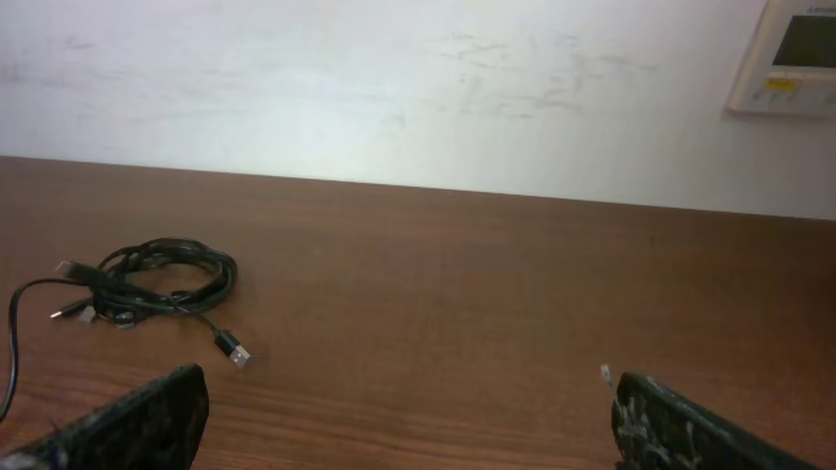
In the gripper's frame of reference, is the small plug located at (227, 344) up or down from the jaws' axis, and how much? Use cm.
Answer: Down: 14.3 cm.
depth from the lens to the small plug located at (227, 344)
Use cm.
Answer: 32.7 cm.
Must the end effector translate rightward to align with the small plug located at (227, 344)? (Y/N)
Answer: N.
